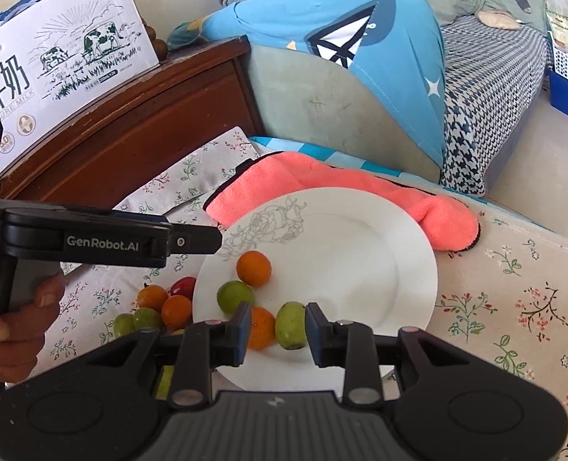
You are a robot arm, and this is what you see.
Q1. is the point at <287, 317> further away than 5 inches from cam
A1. Yes

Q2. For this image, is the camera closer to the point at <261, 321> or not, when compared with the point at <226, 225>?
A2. Yes

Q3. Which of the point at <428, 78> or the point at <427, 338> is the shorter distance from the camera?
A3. The point at <427, 338>

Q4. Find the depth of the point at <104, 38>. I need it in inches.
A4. 12.4 inches

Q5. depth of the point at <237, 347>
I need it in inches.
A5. 3.6 inches

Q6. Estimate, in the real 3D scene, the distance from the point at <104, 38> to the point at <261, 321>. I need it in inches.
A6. 17.3 inches

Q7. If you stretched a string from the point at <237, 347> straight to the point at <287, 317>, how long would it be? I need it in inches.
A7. 4.4 inches

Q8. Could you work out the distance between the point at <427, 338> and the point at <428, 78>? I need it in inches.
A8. 11.3 inches

